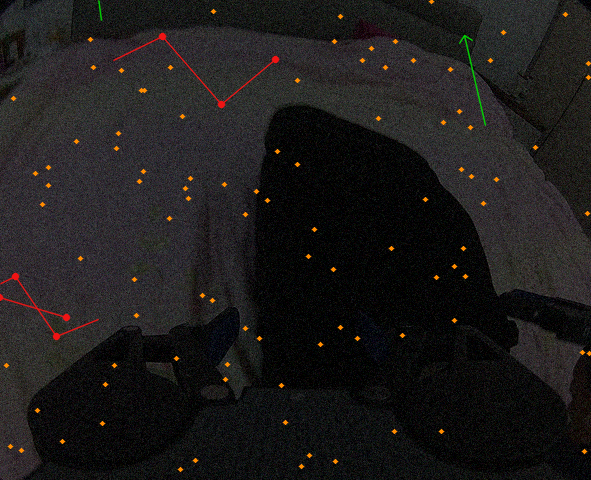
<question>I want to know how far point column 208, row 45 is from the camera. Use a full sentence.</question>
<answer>The camera depth at point column 208, row 45 is 19.2 inches.</answer>
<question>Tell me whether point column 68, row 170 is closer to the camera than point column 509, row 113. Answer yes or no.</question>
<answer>yes</answer>
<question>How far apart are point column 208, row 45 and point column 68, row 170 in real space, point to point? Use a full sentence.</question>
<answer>Between point column 208, row 45 and point column 68, row 170, the distance is 17.9 inches.</answer>
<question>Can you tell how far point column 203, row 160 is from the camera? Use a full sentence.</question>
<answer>Point column 203, row 160 appears at a camera distance of 12.3 inches.</answer>
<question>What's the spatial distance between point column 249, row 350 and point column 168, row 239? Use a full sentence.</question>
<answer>From point column 249, row 350 to point column 168, row 239 it is 5.0 inches.</answer>
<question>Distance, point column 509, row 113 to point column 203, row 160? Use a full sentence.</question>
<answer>A straight line from point column 509, row 113 to point column 203, row 160 would be 61.0 inches long.</answer>
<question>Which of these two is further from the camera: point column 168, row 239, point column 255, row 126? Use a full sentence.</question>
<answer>In this photo, of point column 168, row 239 and point column 255, row 126, the more distant one is point column 255, row 126.</answer>
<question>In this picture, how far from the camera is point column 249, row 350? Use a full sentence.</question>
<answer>Point column 249, row 350 appears at a camera distance of 8.3 inches.</answer>
